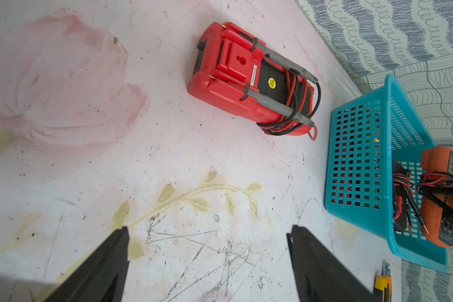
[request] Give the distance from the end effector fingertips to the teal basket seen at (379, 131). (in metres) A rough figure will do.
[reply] 0.37 meters
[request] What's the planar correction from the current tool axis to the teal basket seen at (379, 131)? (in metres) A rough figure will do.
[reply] 0.27 meters to the right, 0.08 meters down
